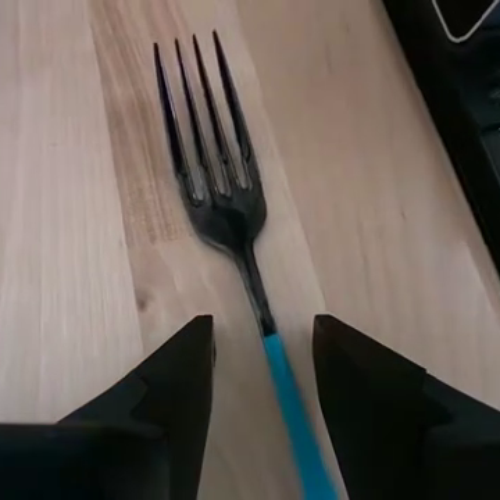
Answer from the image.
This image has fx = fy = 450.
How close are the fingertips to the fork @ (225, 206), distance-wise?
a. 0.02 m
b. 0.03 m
b.
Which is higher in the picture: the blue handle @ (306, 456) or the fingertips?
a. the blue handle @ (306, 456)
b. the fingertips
b.
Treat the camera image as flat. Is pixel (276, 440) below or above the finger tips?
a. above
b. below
b.
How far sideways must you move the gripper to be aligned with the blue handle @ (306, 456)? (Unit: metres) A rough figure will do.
right 0.01 m
